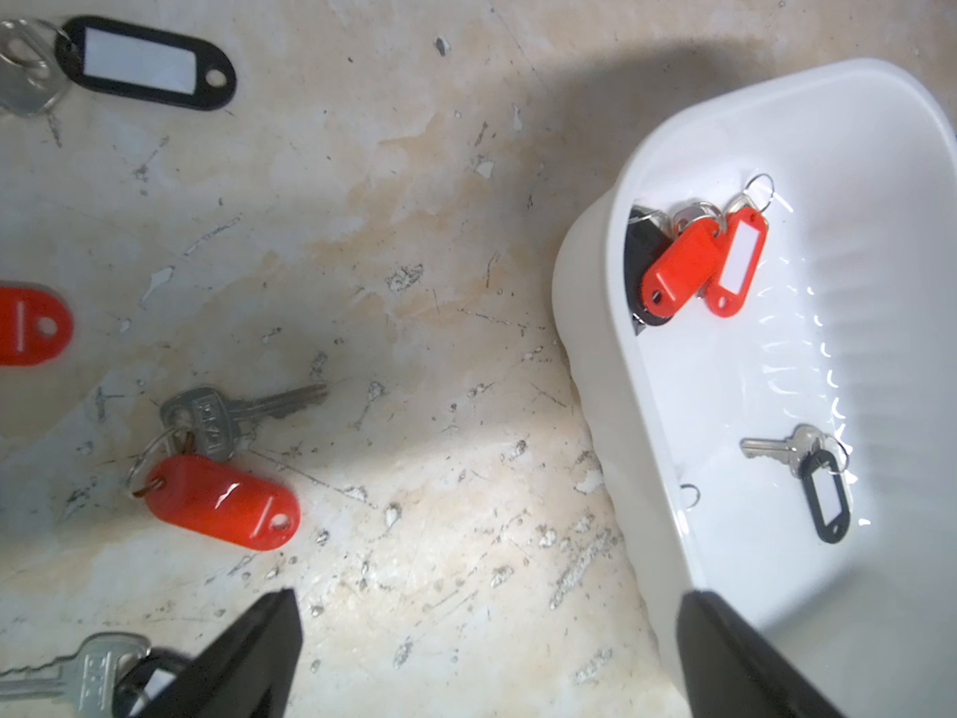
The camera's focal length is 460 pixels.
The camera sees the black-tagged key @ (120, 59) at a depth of 14.7 centimeters.
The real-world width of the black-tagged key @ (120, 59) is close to 2.3 centimeters.
